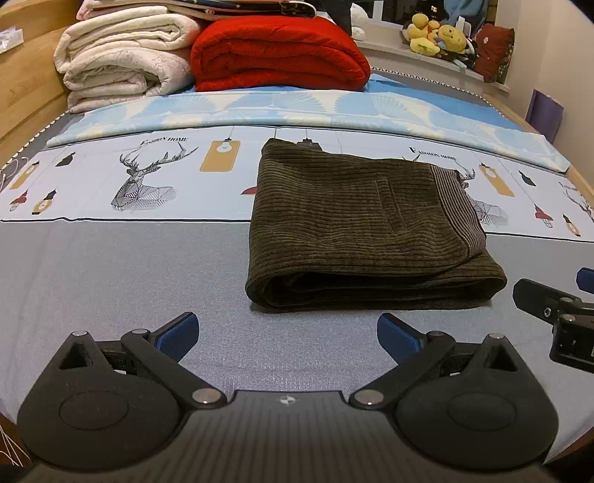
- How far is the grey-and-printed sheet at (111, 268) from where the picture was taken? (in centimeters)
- around 31.5 centimeters
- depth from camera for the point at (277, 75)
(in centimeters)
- around 75.2 centimeters
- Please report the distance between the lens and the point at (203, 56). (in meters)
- around 0.677 meters
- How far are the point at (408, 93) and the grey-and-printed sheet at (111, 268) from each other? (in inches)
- around 42.1 inches
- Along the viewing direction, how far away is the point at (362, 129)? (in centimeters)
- around 60.8 centimeters
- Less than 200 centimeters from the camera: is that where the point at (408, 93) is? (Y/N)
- Y
